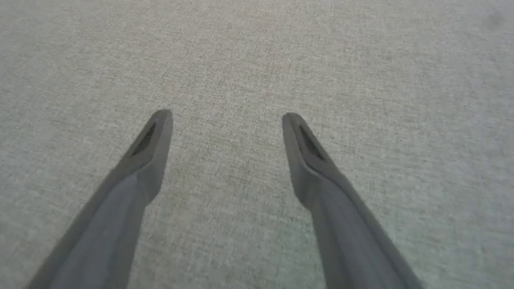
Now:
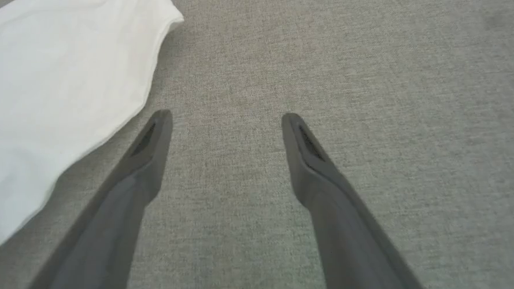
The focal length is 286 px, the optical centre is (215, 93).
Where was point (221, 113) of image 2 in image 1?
[492, 173]
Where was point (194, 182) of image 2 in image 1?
[469, 263]
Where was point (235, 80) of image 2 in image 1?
[502, 135]
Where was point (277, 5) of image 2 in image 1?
out of view
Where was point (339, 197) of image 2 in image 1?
on the gripper
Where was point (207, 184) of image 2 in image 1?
[492, 273]
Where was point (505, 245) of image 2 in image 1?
out of view
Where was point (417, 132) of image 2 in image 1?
out of view
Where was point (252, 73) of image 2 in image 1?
out of view
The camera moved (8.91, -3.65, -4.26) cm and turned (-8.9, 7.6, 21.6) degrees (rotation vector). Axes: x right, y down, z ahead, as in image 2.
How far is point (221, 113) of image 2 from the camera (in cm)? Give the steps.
In image 1: (492, 173)
Lens distortion: too large to triangulate
Depth ≈ 16.2 cm
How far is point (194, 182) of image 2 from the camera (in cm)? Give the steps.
In image 1: (469, 263)
Lens distortion: too large to triangulate
Depth ≈ 14.4 cm
